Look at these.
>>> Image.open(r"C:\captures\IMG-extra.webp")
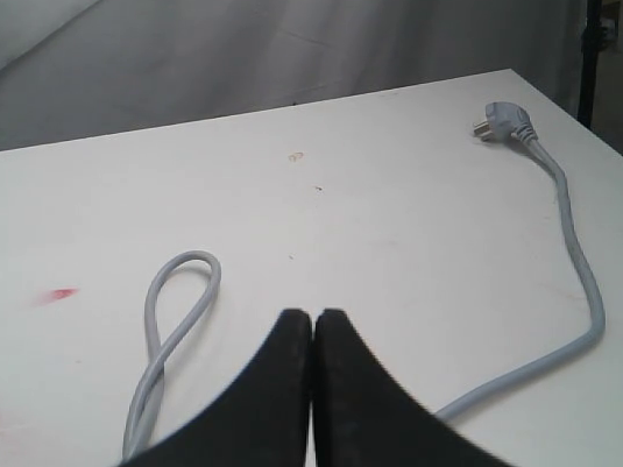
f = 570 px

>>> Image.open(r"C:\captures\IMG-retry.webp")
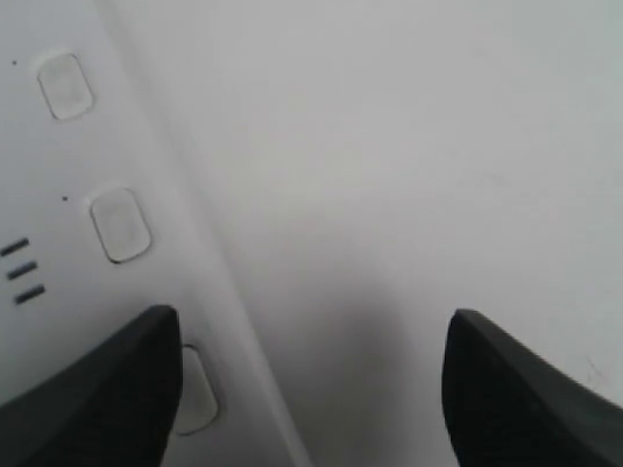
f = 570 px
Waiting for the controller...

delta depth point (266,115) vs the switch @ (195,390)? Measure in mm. 37 mm.
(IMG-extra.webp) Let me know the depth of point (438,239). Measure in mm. 430 mm.
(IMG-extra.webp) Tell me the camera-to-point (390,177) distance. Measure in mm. 512 mm.
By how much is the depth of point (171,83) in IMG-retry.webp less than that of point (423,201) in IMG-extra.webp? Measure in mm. 303 mm.
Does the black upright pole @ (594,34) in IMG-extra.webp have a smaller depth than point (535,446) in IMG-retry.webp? No.
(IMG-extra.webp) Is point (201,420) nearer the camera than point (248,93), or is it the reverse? Point (201,420).
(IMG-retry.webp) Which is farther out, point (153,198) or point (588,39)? Point (588,39).
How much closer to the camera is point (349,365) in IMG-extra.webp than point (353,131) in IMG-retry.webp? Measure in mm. 71 mm.
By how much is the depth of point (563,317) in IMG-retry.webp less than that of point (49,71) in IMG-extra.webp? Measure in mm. 722 mm.
